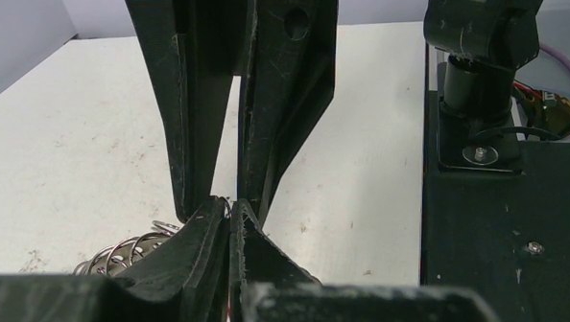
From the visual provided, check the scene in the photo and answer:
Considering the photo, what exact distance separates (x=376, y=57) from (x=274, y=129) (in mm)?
490

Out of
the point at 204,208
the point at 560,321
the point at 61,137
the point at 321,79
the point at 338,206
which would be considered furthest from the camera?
the point at 61,137

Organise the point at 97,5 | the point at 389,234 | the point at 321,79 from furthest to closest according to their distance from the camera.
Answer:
the point at 97,5
the point at 389,234
the point at 321,79

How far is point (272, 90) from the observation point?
0.138 meters

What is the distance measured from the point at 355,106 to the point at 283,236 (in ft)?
0.693

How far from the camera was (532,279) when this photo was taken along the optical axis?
0.317 metres

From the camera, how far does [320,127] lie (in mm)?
489

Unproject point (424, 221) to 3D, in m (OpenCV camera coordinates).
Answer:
(0.119, 0.052, 0.369)

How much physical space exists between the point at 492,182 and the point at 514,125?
0.092 metres

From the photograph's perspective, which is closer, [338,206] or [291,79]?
[291,79]

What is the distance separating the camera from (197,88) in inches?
5.73

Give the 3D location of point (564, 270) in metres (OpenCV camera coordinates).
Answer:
(0.201, 0.079, 0.319)

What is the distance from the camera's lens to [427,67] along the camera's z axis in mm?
556

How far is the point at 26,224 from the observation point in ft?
1.397

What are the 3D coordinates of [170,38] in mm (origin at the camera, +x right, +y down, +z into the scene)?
(-39, -41, 136)

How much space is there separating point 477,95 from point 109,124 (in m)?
0.455

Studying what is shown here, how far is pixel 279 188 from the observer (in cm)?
42.1

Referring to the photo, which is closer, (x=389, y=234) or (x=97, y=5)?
(x=389, y=234)

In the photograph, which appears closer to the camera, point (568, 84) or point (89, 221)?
point (89, 221)

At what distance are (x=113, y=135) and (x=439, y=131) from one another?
39.8 centimetres

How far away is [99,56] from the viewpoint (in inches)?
29.60

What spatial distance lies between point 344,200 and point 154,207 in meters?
0.192

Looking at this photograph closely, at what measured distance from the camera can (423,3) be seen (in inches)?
27.74
